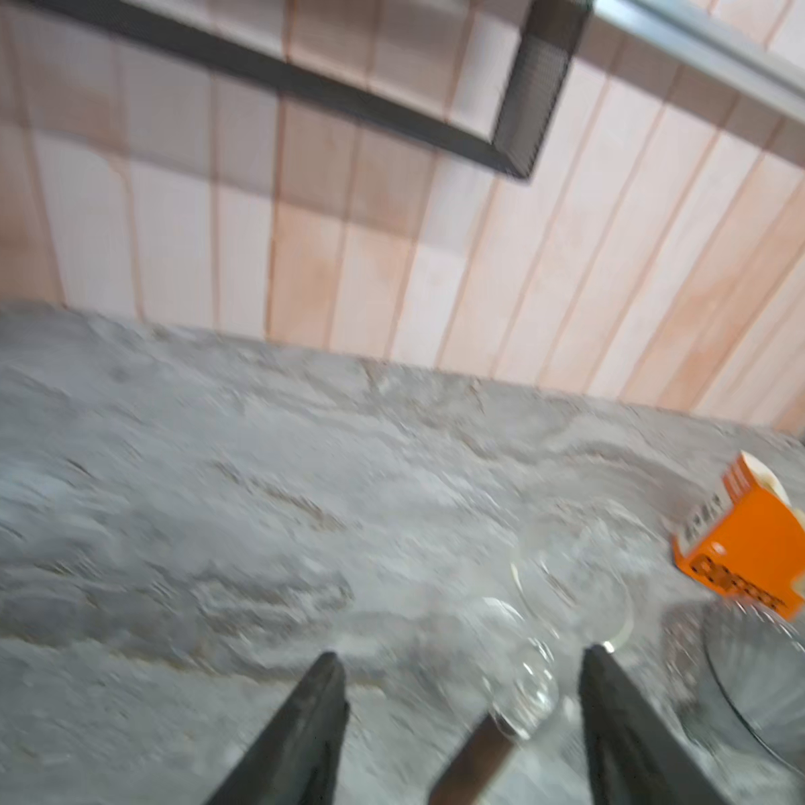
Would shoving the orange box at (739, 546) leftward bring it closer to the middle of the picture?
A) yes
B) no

A)

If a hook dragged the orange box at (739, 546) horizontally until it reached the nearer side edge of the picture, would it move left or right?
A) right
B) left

A)

